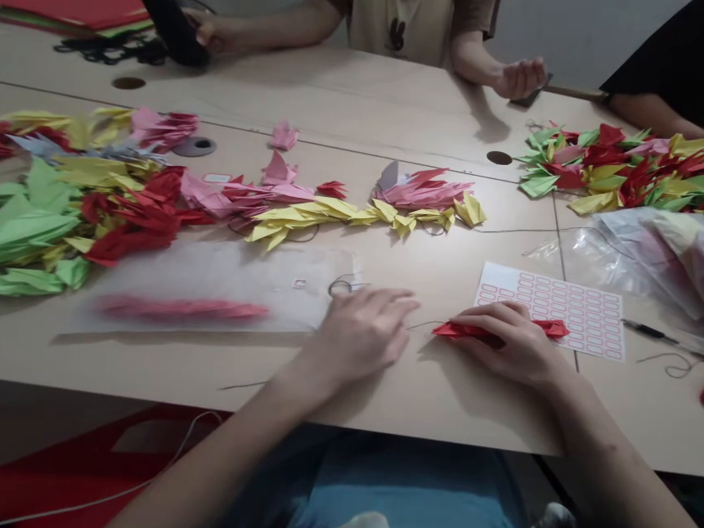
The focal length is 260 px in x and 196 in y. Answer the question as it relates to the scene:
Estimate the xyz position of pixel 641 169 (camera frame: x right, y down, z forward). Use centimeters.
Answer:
(51.6, -22.5, 37.5)

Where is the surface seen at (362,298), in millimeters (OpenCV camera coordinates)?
(12, 44, 246)

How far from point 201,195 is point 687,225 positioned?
72.5 centimetres

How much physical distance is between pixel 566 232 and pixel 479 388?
0.345m

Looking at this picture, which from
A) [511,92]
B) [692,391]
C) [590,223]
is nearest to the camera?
[692,391]

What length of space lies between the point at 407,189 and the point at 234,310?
300 mm

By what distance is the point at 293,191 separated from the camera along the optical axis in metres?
0.392

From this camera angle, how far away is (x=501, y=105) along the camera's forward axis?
57.7 centimetres

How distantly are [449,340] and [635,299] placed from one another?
30.2 cm

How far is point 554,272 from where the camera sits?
327mm

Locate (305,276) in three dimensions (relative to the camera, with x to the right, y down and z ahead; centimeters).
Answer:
(-5.4, 2.1, 33.6)

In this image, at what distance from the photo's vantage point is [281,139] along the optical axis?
459mm

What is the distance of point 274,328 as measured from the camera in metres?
0.289

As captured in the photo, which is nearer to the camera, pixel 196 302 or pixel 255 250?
pixel 196 302

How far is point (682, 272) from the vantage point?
296mm

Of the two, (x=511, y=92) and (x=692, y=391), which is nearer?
(x=692, y=391)

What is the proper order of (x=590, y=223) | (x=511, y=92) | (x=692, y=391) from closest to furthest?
(x=692, y=391), (x=590, y=223), (x=511, y=92)

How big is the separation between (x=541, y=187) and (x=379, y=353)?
45.6 cm

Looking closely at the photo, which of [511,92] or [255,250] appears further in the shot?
[511,92]

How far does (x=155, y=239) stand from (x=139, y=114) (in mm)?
315

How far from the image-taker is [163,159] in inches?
16.15

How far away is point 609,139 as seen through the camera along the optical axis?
1.358 ft

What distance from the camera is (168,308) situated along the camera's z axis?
301 mm
